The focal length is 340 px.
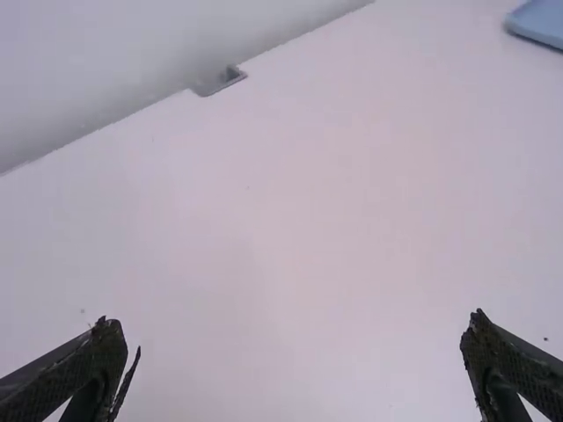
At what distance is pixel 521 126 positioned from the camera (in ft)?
1.137

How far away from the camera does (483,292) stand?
239 mm

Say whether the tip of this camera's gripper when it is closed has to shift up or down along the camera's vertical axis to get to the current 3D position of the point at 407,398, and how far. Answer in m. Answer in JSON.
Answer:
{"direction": "down", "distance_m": 0.074}

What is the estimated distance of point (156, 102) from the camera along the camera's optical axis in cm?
40.4

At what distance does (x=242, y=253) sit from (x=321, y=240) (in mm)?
62

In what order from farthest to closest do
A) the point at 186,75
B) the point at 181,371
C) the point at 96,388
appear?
1. the point at 186,75
2. the point at 181,371
3. the point at 96,388

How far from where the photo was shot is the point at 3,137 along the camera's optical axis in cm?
32.0

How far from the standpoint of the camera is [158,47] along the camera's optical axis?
0.372m

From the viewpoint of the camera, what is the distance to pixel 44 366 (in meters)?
0.067

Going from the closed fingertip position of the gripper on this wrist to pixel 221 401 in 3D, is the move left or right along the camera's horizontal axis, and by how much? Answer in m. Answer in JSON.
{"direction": "left", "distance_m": 0.040}

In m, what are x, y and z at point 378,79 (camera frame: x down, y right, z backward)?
(-0.158, 0.105, -0.401)

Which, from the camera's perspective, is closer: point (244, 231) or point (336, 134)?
point (244, 231)

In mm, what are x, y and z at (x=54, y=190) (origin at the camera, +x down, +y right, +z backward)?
(-21, -208, -303)

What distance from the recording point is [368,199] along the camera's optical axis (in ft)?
0.954

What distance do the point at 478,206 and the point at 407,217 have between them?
0.207ft

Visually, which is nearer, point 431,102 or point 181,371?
point 181,371

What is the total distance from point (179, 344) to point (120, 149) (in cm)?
21.0

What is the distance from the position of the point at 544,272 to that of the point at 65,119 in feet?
1.470

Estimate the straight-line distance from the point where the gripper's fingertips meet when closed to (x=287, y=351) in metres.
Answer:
0.133

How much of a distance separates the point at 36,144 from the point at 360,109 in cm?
33.3

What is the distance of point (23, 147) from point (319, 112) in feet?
0.979

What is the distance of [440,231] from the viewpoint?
270mm

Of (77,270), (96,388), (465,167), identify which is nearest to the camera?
(96,388)

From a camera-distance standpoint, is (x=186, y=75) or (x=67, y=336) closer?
(x=67, y=336)

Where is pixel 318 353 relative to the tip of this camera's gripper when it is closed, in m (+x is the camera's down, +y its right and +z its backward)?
(0.053, 0.018, -0.121)

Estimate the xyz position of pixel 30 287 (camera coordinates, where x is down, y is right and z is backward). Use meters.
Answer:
(0.053, -0.187, -0.245)

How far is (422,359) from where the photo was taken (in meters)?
0.212
